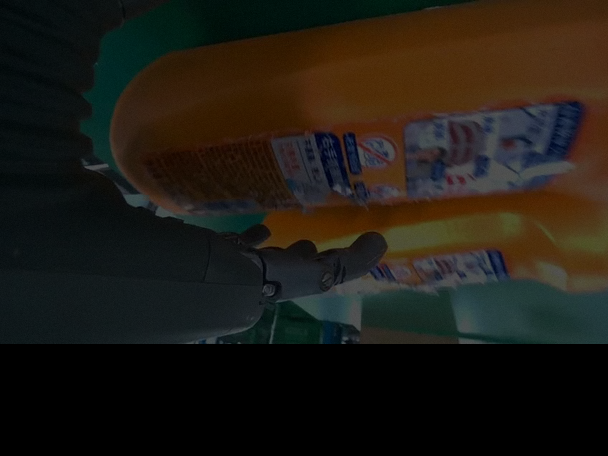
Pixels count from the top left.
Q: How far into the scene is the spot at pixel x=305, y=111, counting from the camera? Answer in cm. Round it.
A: 12
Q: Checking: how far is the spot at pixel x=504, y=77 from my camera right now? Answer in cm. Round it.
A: 10
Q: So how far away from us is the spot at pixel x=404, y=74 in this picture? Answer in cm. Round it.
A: 11
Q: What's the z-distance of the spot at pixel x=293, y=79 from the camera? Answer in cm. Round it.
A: 11
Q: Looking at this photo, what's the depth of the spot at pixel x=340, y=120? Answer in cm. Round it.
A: 12
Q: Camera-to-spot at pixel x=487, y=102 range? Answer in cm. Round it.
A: 11
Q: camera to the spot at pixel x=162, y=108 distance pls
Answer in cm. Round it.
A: 13
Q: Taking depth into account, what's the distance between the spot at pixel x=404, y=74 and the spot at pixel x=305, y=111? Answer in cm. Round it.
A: 4
